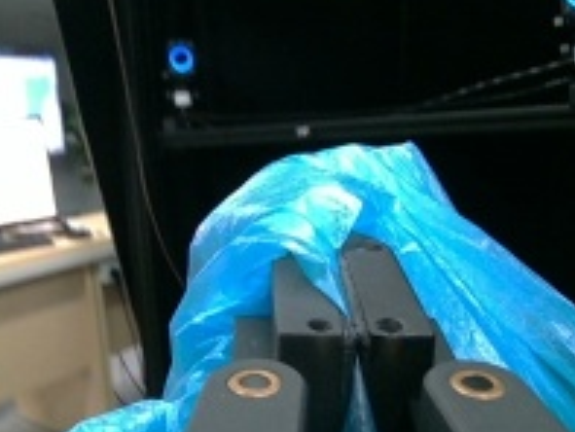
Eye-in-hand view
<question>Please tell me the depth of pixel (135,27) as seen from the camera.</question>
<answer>159.2 cm</answer>
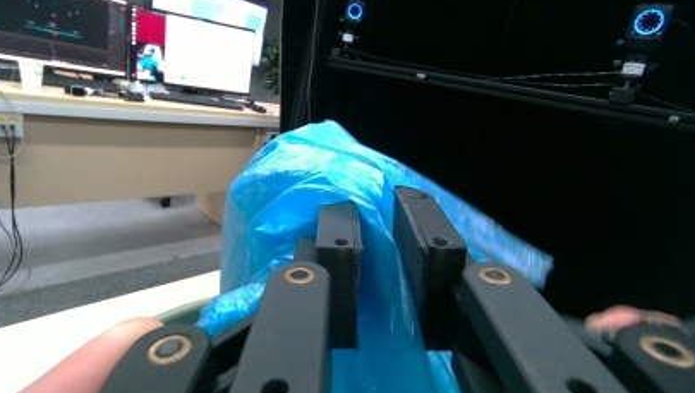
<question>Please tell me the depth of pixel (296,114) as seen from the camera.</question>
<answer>159.9 cm</answer>
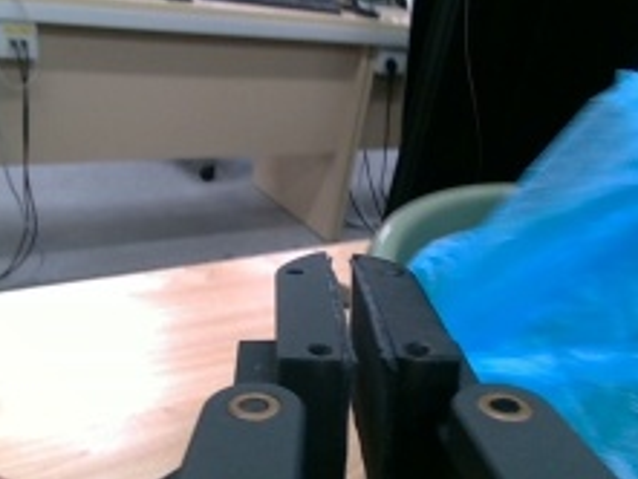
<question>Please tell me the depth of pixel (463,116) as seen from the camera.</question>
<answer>162.2 cm</answer>
